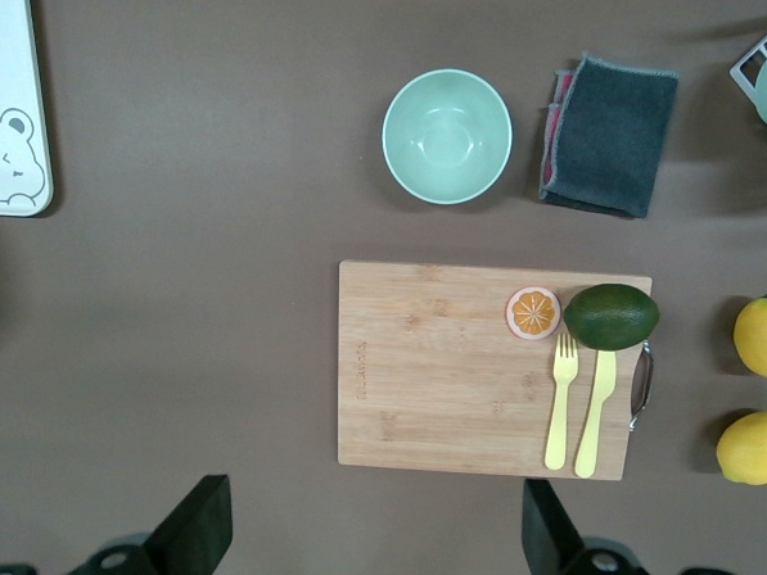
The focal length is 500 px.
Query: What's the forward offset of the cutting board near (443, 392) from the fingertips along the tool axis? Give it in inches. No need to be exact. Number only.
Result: 15
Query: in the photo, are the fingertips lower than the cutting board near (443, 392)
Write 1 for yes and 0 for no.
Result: 1
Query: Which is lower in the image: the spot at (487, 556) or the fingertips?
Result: the spot at (487, 556)
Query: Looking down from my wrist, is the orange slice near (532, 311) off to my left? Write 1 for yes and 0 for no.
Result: 0
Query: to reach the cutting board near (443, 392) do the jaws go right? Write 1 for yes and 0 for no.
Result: 1
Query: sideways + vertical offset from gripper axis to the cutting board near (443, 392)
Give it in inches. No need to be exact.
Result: 2 to the right and 3 down
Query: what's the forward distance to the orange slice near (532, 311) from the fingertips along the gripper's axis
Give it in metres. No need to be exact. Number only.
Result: 0.36
